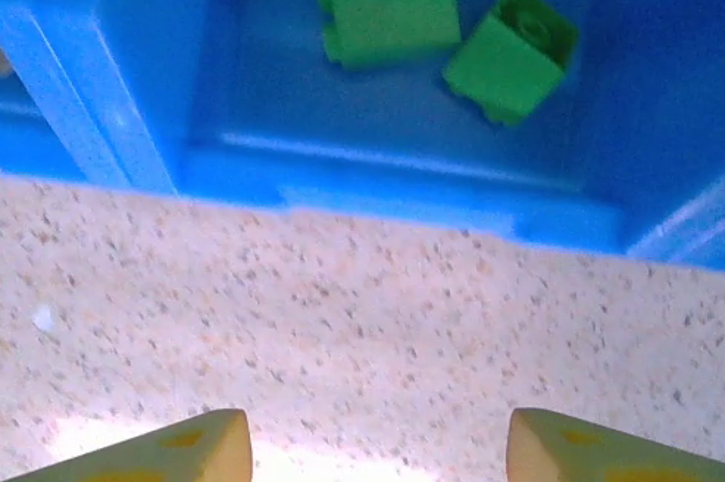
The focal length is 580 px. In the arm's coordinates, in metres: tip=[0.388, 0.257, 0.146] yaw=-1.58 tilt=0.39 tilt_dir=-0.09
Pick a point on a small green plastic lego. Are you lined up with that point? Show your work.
Small green plastic lego: at (516, 56)
Going straight down, the gripper lands at: (364, 291)
Offset right in the image ≈ 0.050 m
Offset up in the image ≈ 0.082 m
Image right, in the arm's axes = (cos(yaw), sin(yaw)) = (cos(-1.58), sin(-1.58)) = (-0.009, -1.000)
Image up, in the arm's axes = (-sin(yaw), cos(yaw)) = (1.000, -0.009)
Move = offset right · image right + offset up · image up = 0.050 · (-0.009, -1.000) + 0.082 · (1.000, -0.009) = (0.082, -0.051) m
Target = tip + move = (0.388, 0.257) + (0.082, -0.051) = (0.470, 0.206) m
Length of the move = √(0.082² + (-0.051)²) = 0.097 m
Lined up (within 0.02 m)? 0.097 ≥ 0.02, so no
